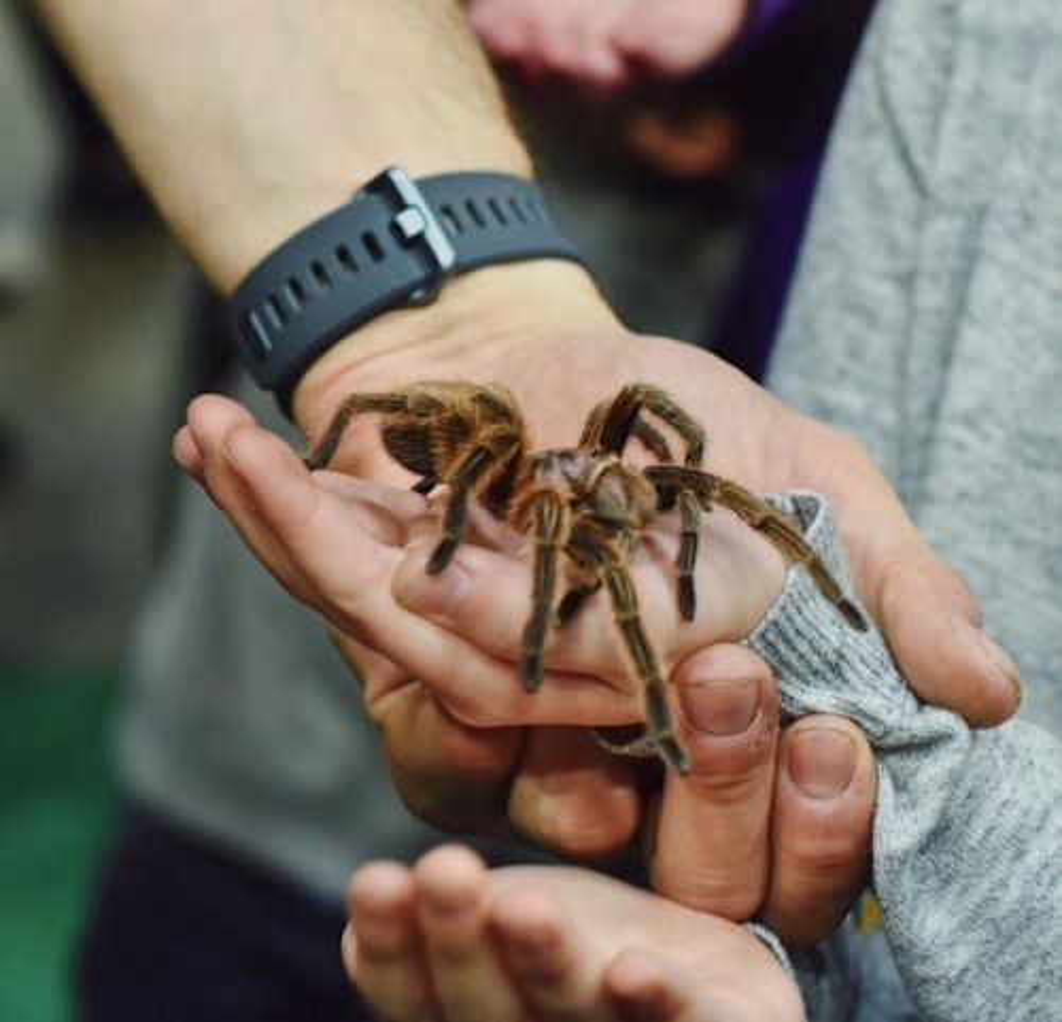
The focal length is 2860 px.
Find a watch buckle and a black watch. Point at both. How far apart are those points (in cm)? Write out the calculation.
Watch buckle: at (417, 230), depth: about 53.9 cm
Black watch: at (381, 262), depth: about 53.8 cm
Gap across the image: about 0.9 cm
Depth gap = 53.9 - 53.8 = 0.1 cm
Distance = sqrt(gap across the image^2 + depth gap^2) = sqrt(0.9^2 + 0.1^2) = 0.9 cm
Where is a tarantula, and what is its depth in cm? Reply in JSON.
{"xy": [572, 502], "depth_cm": 47.4}
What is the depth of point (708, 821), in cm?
45.6
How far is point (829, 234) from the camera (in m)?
0.557
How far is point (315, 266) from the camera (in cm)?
53.5
